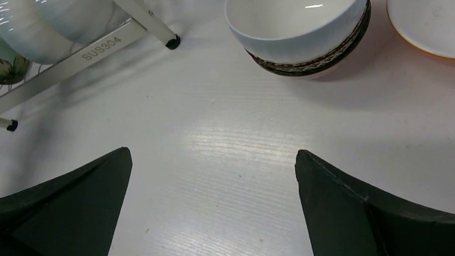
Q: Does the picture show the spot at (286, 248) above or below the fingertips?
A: The spot at (286, 248) appears below the fingertips in the picture.
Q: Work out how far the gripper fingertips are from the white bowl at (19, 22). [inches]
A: The gap is 15.1 in.
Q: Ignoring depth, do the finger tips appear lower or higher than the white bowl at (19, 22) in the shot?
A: In the shot, the finger tips appear lower than the white bowl at (19, 22).
